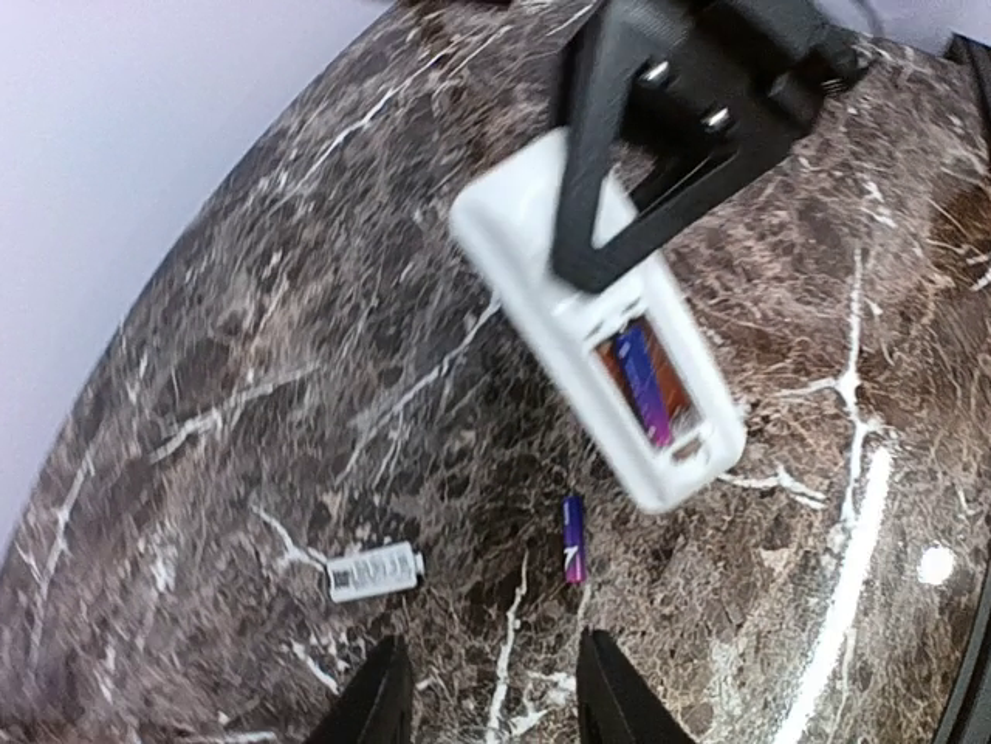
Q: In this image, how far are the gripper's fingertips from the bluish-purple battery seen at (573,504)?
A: 167 millimeters
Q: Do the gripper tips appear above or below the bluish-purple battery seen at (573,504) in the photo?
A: below
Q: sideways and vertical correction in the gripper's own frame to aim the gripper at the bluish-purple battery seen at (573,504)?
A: right by 42 millimeters; down by 75 millimeters
